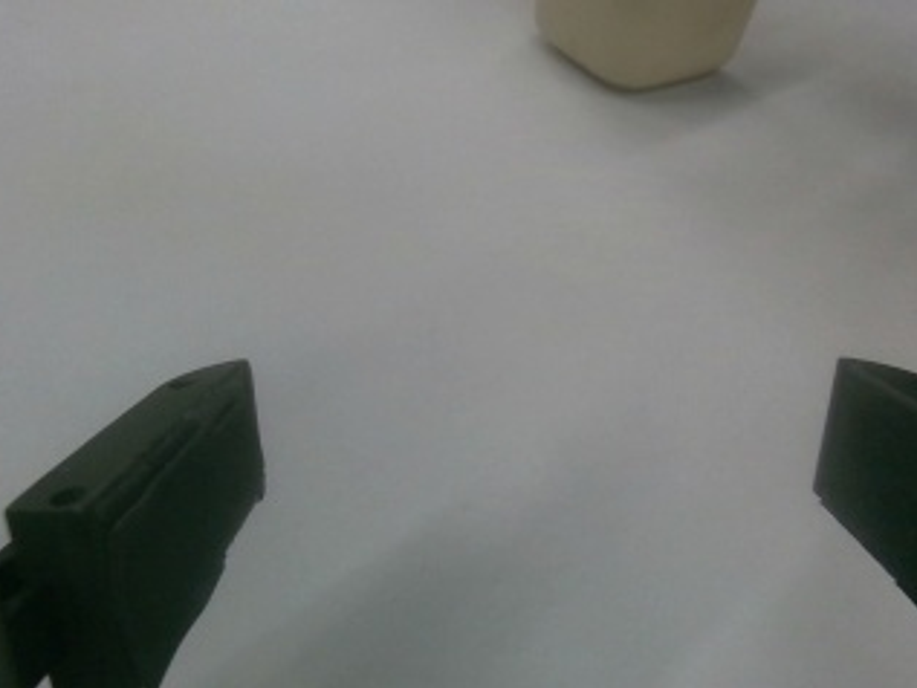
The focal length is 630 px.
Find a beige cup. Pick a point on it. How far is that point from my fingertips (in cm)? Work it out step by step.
Where the fingertips would meet: at (531, 388), depth ≈ 11.4 cm
Beige cup: at (649, 44), depth ≈ 26.3 cm
Ahead = object depth - fingertip depth = 26.3 - 11.4 = 14.9 cm
Right of the fingertips ≈ 6.2 cm
Down from the fingertips ≈ -13.5 cm
Total distance = sqrt(ahead^2 + right^2 + down^2) = sqrt(14.9^2 + 6.2^2 + (-13.5)^2) = 21.0 cm
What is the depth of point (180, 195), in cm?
21.2
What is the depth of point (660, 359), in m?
0.182
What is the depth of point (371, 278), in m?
0.194
